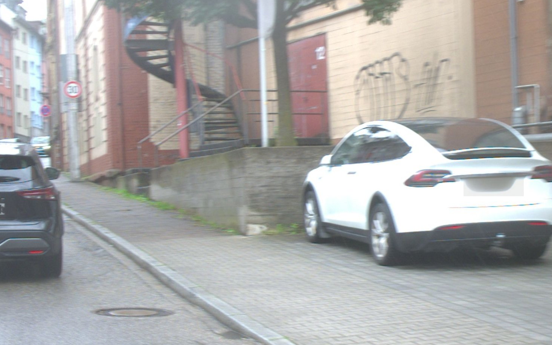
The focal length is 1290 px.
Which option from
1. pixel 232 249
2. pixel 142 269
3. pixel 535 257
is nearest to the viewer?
pixel 535 257

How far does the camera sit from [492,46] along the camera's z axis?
83.1 ft

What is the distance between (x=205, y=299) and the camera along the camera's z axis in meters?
13.5

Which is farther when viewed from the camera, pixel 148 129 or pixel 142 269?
pixel 148 129

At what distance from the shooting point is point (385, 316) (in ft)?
38.3

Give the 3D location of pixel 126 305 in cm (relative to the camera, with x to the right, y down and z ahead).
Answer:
(-160, 141, 1383)

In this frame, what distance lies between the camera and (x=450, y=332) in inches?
424

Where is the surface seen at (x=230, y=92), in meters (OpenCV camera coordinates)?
(-1.31, -2.28, 37.05)

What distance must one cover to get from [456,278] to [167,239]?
23.1 feet

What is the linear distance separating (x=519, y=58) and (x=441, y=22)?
2.94 meters

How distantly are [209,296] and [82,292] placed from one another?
1784 mm

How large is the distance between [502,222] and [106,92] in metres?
29.1

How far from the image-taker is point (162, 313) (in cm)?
1316

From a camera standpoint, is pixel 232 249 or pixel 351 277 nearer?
pixel 351 277

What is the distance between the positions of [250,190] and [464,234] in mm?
5895

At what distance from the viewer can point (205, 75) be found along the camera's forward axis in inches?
1453

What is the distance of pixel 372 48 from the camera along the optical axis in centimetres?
2971

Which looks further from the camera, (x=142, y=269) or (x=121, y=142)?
(x=121, y=142)

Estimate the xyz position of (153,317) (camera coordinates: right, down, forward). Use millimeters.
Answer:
(-1215, 1425, 12732)

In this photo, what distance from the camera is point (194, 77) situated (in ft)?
113

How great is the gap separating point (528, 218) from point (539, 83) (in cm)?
1039

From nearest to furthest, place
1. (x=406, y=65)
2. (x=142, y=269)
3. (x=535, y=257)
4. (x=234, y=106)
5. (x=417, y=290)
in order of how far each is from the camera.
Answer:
(x=417, y=290) → (x=535, y=257) → (x=142, y=269) → (x=406, y=65) → (x=234, y=106)

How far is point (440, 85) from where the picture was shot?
2717 centimetres
